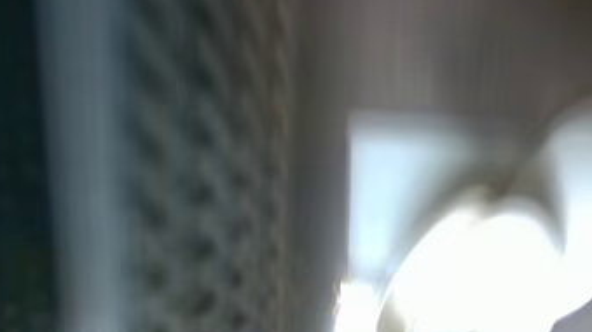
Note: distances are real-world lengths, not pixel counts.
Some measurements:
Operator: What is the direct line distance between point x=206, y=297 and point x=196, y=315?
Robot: About 0.3 inches.
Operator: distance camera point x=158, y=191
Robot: About 7.9 inches.
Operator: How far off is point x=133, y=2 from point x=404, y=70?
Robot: About 3.5 inches.
